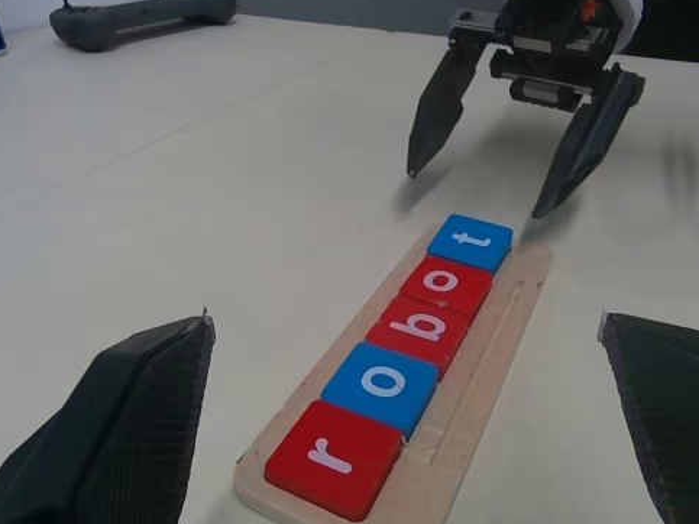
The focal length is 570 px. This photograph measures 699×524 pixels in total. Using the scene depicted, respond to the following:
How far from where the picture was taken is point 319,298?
0.802 feet

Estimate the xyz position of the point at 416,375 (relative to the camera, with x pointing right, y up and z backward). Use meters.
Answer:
(0.022, -0.037, -0.189)

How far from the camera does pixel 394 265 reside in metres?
0.265

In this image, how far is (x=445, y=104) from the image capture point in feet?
1.023

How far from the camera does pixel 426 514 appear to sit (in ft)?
0.500

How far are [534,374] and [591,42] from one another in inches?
6.23

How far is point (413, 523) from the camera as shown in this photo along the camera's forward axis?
150 mm

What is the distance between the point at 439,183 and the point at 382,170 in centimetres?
3.7

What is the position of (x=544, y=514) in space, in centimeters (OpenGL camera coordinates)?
(5.5, -7.1, -15.6)

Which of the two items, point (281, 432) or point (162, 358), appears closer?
point (162, 358)

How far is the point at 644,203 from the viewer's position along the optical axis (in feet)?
1.018

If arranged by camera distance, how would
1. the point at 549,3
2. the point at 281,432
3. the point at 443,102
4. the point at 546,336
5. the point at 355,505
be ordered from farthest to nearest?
the point at 443,102, the point at 549,3, the point at 546,336, the point at 281,432, the point at 355,505

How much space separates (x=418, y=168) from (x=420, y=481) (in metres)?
0.187

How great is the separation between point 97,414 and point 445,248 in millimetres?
202

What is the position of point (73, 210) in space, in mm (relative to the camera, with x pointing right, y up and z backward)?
(-147, 27, -310)

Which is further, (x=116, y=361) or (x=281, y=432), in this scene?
(x=281, y=432)

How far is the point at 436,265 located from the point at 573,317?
60 mm

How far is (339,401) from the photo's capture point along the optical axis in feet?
0.589

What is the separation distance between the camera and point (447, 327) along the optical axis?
0.212m

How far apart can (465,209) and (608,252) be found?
7.5 centimetres

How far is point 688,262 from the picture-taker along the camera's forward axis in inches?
10.35

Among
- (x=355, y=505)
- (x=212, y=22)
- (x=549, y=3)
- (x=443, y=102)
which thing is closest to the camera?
(x=355, y=505)
